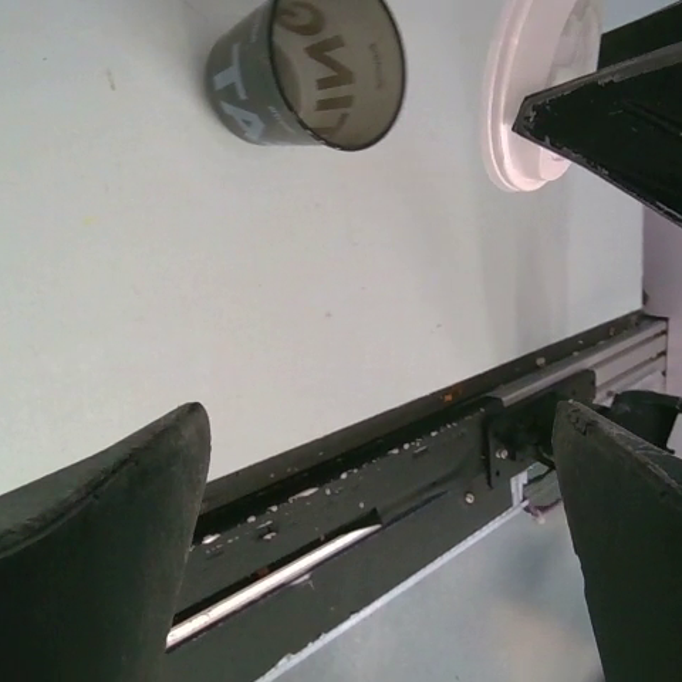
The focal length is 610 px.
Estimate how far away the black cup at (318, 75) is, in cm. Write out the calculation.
True size ≈ 10.7 cm
Edge pixels: (206, 75), (404, 75)
Size in pixels = 404 − 206 = 198 px
Depth = focal length × true size / size in pixels = 610 × 10.7 / 198 = 33.0 cm
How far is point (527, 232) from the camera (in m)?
0.59
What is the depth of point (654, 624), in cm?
9.4
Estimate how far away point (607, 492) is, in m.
0.11
